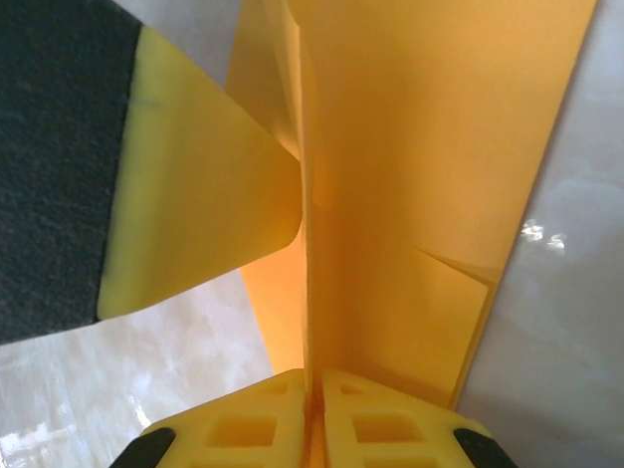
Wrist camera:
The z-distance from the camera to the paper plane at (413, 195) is 0.085m.
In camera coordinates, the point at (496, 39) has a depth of 0.076m.
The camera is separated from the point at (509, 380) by 0.074m.
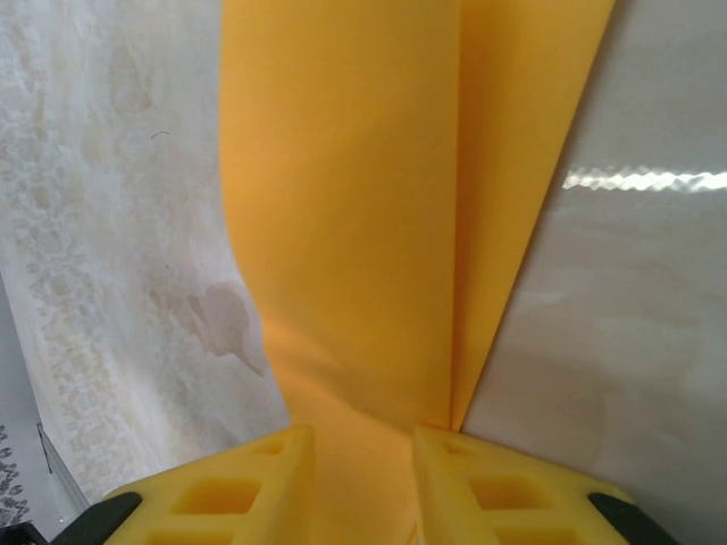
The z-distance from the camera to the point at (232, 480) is 0.070m.
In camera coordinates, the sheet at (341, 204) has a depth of 0.089m.
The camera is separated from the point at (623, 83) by 0.055m.
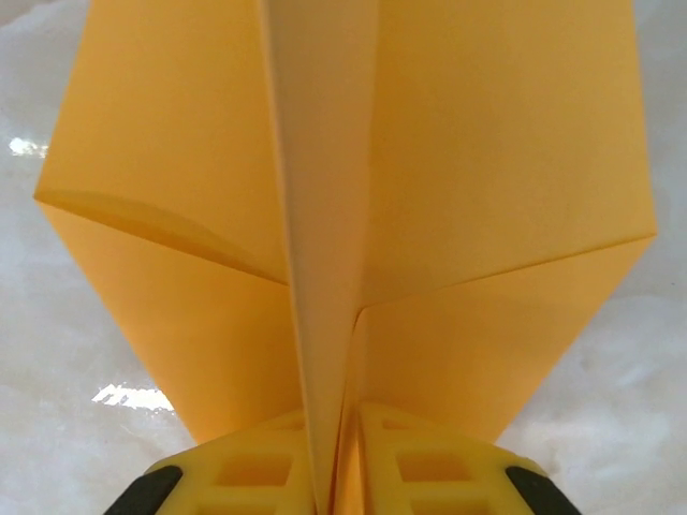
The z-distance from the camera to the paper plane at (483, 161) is 0.071m.
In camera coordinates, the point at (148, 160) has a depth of 0.072m.
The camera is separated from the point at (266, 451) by 0.070m.
